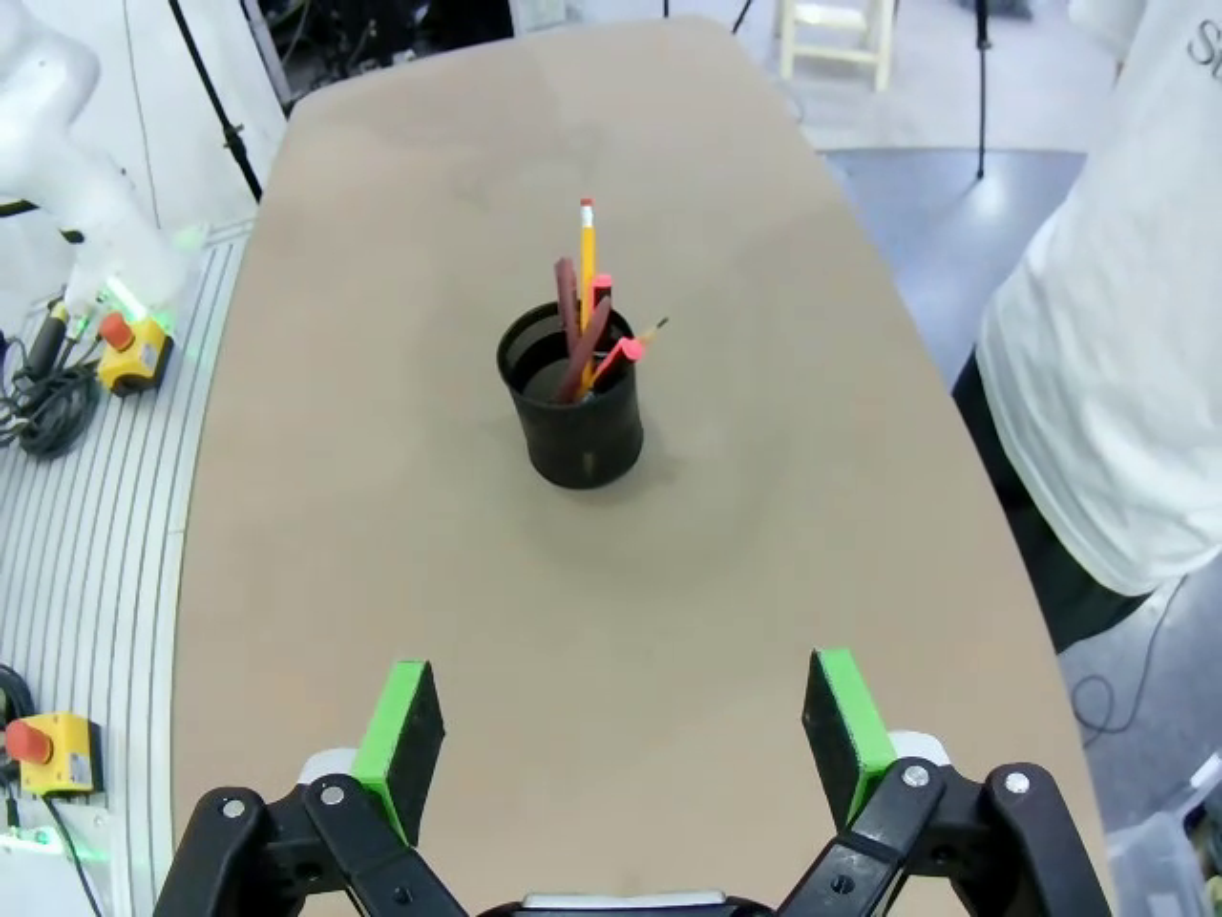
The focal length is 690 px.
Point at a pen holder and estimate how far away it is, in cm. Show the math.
Location: (583, 444)
Edges: (544, 304), (605, 482)
Size in the image = √((605 - 544)² + (482 - 304)²) = 188 px
True size ≈ 12.2 cm
Distance = focal length × true size / size in the image = 690 × 12.2 / 188 = 44.8 cm
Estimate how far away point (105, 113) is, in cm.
108.6
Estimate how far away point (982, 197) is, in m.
1.976
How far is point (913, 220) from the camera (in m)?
1.933
